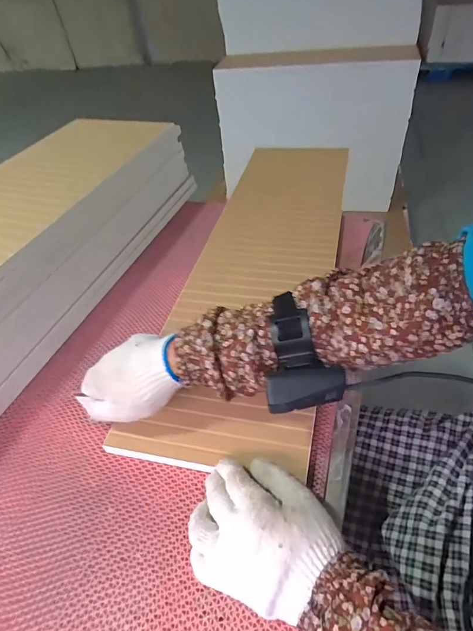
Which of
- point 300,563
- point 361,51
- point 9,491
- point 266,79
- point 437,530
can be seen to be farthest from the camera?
point 266,79

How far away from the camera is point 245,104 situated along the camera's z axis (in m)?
1.41

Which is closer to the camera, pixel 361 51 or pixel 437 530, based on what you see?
pixel 437 530

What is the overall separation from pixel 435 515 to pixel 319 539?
173mm

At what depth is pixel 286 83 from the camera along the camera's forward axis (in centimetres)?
118.9

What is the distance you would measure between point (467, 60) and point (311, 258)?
180.3cm

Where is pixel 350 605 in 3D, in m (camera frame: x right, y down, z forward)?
(0.080, 0.202, 0.263)

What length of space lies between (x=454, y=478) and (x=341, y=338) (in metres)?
0.24

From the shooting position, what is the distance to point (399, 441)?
0.47 m

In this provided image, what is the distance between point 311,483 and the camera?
1.245ft

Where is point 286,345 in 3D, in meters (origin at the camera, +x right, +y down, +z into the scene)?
(0.046, 0.027, 0.342)

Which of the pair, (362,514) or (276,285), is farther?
(276,285)

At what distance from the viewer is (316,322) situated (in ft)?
1.10

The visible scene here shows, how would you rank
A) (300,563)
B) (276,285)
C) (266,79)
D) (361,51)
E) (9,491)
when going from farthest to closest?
(266,79), (361,51), (276,285), (9,491), (300,563)

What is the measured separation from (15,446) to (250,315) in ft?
1.11

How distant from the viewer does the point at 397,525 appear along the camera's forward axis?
411 millimetres

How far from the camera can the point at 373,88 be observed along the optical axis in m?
1.15

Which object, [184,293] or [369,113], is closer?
[184,293]

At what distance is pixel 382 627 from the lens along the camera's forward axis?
0.823 ft

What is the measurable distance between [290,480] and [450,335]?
7.36 inches

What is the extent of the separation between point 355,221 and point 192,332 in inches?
17.07

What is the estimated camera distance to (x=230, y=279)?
0.59m

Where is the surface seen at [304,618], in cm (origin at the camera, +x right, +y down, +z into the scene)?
(5.1, 22.5, 28.1)
